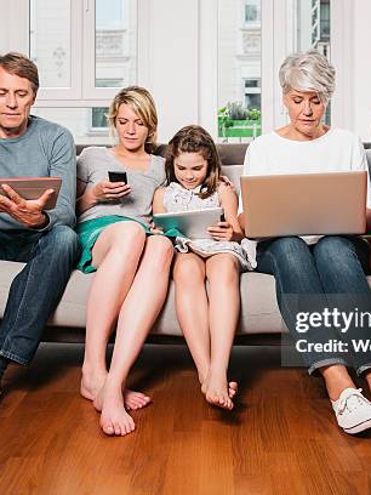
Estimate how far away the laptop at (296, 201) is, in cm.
223.6
